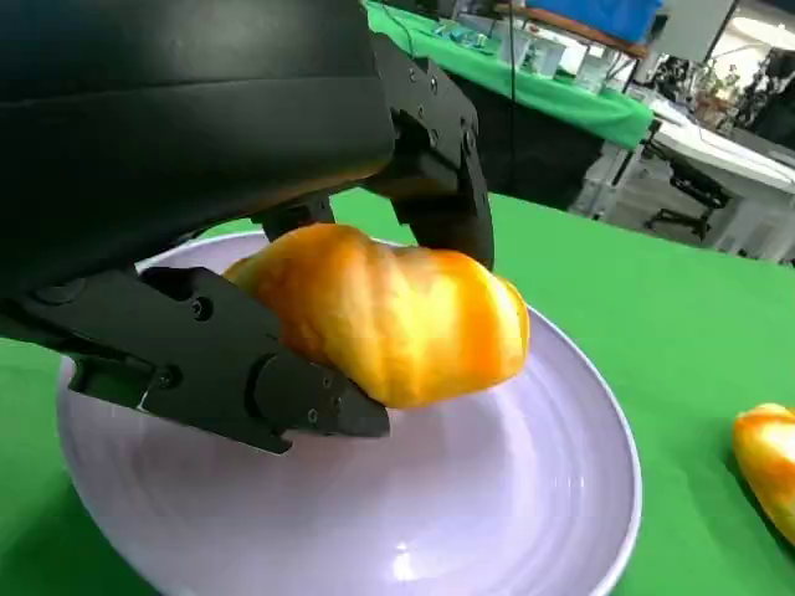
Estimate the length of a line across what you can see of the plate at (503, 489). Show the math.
True size ≈ 17.2 cm
Edges: (63, 452), (635, 452)
Size in pixels = 635 - 63 = 572 px
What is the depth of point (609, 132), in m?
0.858
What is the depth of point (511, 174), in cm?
90.8
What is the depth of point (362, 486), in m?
0.158
